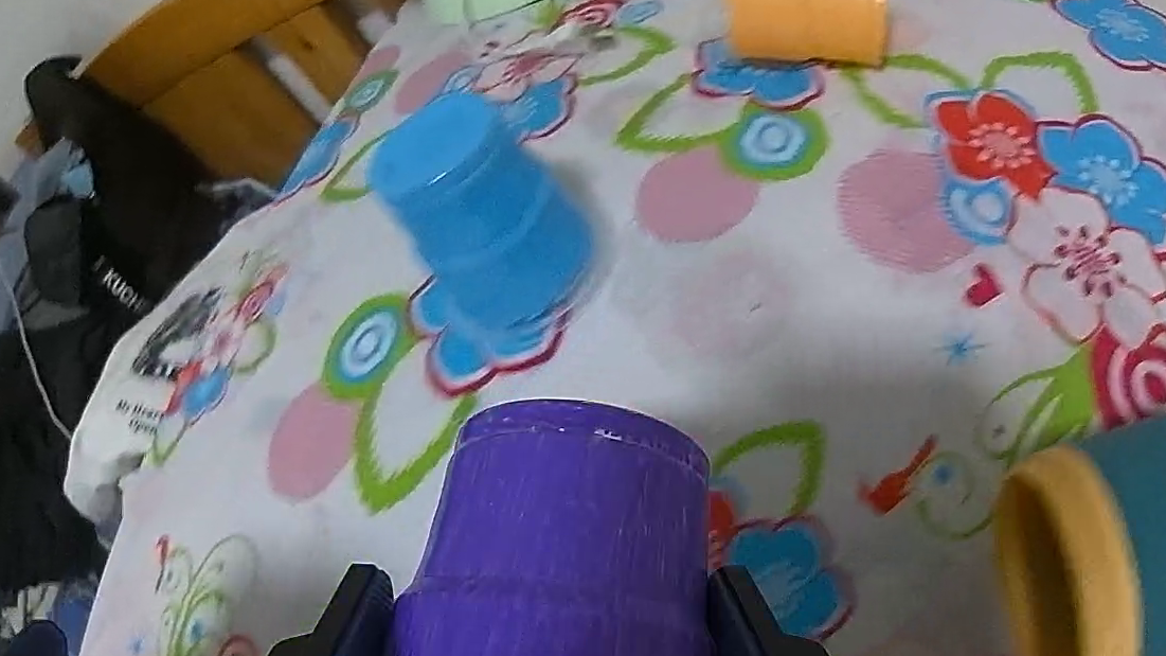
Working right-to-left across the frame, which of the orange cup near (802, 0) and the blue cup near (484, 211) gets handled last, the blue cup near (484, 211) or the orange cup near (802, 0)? the blue cup
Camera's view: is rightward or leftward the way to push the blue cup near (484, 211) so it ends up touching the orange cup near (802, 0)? rightward
